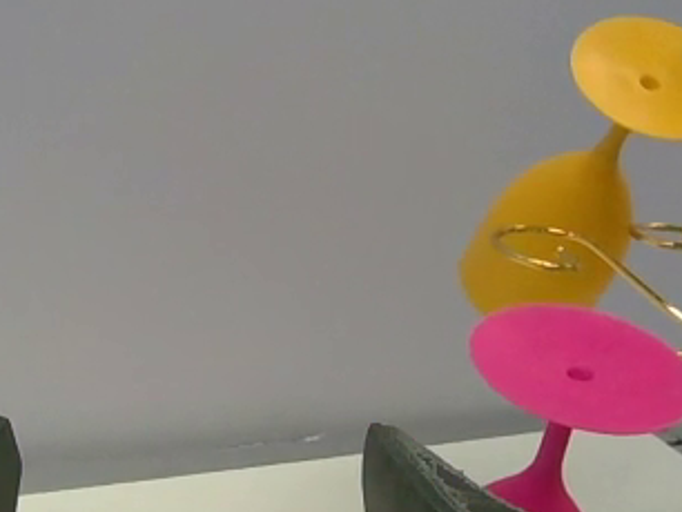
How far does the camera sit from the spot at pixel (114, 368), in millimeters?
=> 729 mm
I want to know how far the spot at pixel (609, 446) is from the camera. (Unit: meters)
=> 0.968 m
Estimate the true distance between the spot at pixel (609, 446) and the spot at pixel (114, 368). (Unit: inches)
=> 21.5 in
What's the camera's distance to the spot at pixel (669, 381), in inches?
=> 12.3 in
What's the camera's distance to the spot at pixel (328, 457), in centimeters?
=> 84.5 cm
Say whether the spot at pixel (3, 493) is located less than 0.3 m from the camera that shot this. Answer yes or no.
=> yes
